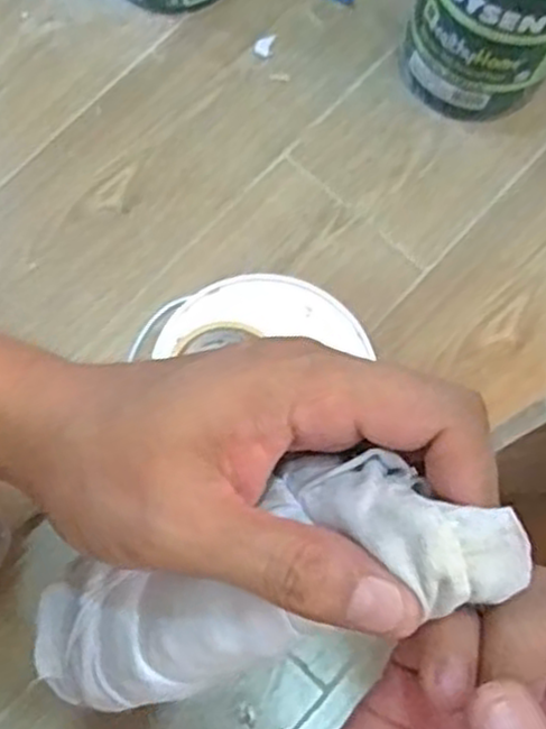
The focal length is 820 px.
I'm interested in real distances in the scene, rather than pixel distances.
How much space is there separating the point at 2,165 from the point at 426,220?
46.9cm

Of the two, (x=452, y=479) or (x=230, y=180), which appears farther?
(x=230, y=180)

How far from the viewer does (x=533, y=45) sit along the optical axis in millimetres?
852

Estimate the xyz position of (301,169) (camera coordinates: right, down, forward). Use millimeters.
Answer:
(27, -213, 939)

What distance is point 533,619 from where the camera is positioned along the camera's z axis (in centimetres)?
21.3

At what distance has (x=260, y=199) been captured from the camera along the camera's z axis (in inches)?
36.58

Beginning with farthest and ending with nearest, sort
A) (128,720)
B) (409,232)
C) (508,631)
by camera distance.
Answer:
1. (409,232)
2. (128,720)
3. (508,631)

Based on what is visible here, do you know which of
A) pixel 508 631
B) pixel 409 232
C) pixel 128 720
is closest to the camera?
pixel 508 631

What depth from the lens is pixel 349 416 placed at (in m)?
0.22

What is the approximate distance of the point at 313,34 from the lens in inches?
39.11

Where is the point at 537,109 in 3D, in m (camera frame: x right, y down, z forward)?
(0.289, -0.281, 0.988)

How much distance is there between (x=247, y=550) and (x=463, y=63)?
806 mm

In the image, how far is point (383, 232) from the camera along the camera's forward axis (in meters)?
0.93

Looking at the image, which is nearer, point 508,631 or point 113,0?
point 508,631

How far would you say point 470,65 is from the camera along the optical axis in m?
0.90

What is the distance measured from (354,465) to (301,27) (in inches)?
34.12

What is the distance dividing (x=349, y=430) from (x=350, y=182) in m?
0.75

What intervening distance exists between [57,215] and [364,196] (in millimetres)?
338

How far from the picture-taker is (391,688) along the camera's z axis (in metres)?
0.24

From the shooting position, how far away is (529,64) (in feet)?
2.90

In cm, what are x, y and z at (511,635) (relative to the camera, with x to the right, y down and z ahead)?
(5.9, 6.8, 21.1)

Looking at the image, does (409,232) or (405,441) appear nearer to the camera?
(405,441)

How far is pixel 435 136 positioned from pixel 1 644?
0.71m
